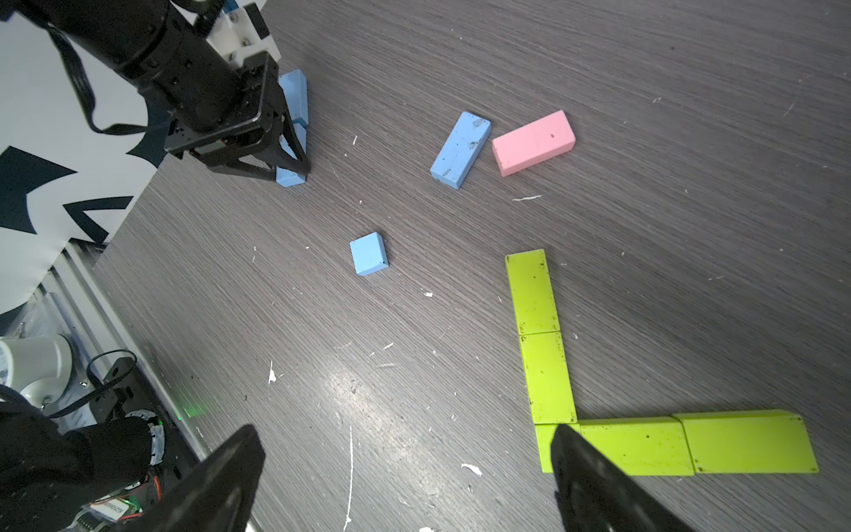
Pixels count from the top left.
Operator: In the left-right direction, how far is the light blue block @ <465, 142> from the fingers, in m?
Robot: About 0.045 meters to the right.
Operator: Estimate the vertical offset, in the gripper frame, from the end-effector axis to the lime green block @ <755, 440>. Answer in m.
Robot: It's 0.080 meters down in the gripper's frame.
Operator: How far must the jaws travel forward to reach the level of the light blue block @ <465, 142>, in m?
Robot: Close to 0.224 meters.
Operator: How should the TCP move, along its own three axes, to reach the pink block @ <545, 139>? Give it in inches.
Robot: Move the gripper 4.3 inches to the right, 2.6 inches up and 8.0 inches forward.
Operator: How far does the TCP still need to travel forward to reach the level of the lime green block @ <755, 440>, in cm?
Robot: 5.7 centimeters forward.
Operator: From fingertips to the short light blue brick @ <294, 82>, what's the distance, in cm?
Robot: Close to 38.1 centimeters.
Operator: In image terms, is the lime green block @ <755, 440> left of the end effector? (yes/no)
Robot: No
